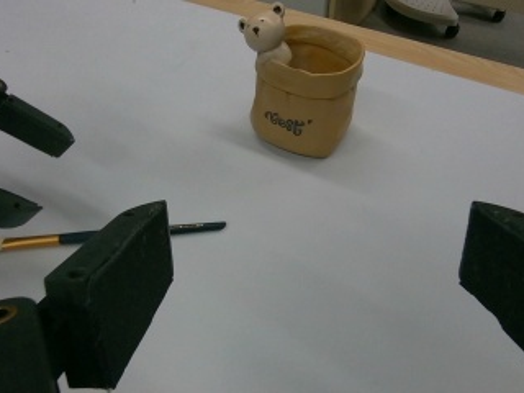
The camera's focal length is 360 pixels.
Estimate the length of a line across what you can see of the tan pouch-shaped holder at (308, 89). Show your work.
True size ≈ 9.5 cm
Opposite edges: (276, 144), (306, 25)
Apparent size = √((306 − 276)² + (144 − 25)²) = 123 px
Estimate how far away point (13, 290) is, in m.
0.21
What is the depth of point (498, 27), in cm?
182.3
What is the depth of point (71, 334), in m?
0.06
